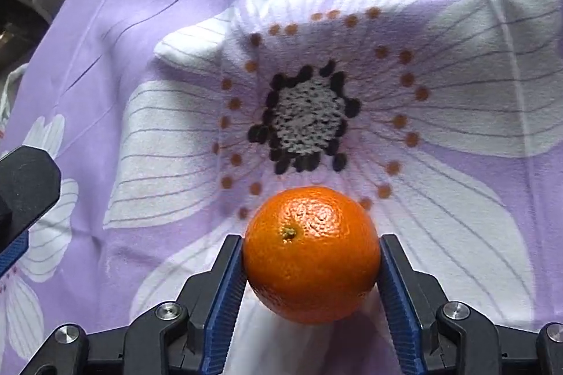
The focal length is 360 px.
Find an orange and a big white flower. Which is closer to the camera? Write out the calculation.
Orange: pixel (309, 241), depth ≈ 10.0 cm
Big white flower: pixel (306, 87), depth ≈ 15.4 cm
Depths: 10.0 < 15.4
Closer to the camera: orange
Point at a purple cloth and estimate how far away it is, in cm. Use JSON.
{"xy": [534, 32], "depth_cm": 11.9}
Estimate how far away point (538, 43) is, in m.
0.12
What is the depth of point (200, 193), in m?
0.17
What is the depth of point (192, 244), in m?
0.16
